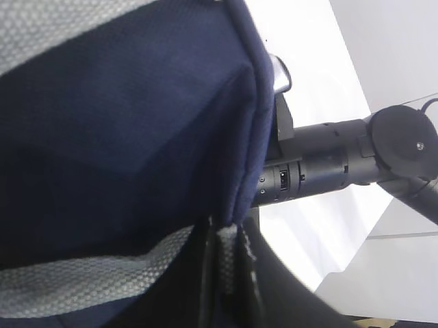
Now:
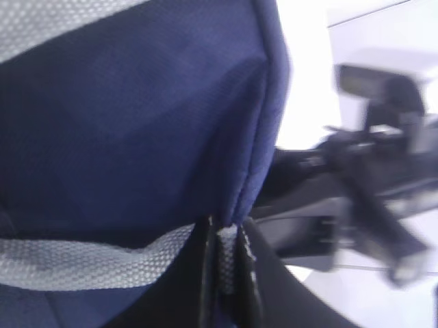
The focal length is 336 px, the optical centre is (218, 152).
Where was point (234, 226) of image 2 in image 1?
on the gripper
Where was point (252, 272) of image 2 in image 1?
on the gripper
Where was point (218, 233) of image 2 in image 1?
on the gripper
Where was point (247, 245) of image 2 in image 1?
on the gripper
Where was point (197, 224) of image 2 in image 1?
on the gripper
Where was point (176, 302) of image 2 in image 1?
on the gripper
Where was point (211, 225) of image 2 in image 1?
on the gripper
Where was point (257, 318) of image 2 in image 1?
on the gripper
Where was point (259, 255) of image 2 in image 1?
on the gripper
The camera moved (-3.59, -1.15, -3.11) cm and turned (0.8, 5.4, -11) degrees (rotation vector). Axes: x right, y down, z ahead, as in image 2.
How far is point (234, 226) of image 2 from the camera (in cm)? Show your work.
Same point in image 1: it moves with the camera, so can't triangulate
Estimated depth ≈ 10.6 cm
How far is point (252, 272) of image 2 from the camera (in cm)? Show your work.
Same point in image 1: it moves with the camera, so can't triangulate
Estimated depth ≈ 8.0 cm
